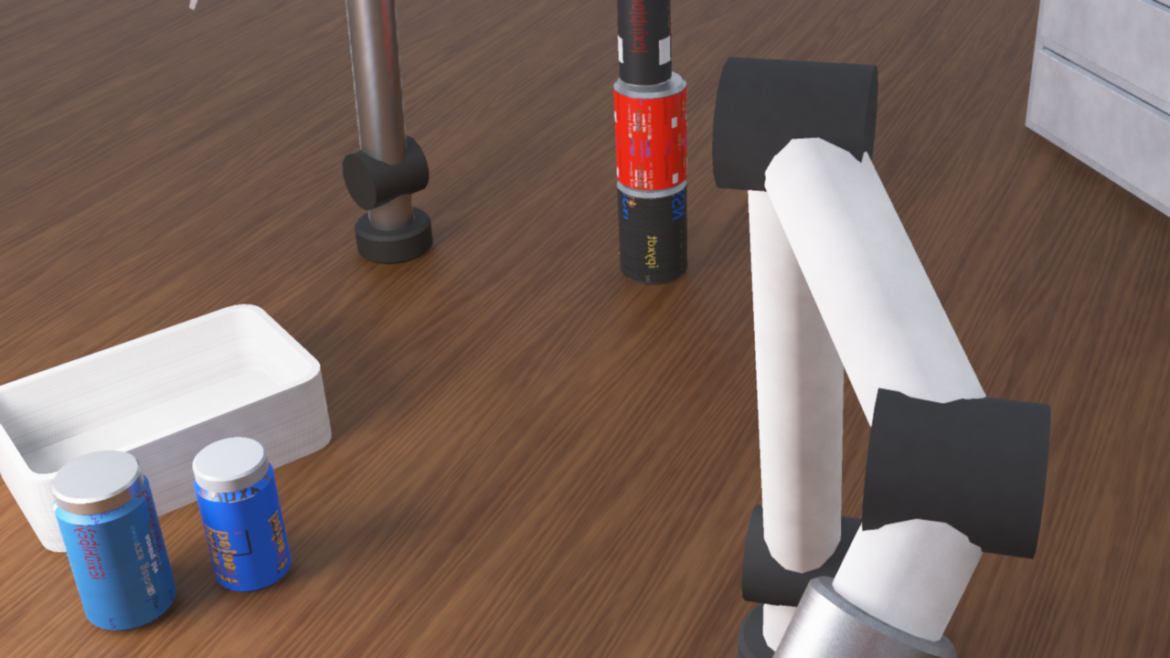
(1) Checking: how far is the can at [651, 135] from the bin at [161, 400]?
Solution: They're about 0.55 m apart.
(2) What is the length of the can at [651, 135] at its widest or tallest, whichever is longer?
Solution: 0.11 m, roughly.
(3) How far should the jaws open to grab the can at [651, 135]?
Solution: Just about 0.07 m.
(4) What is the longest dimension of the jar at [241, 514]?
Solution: Roughly 0.12 m.
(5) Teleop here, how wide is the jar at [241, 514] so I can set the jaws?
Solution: That'd be about 0.06 m.
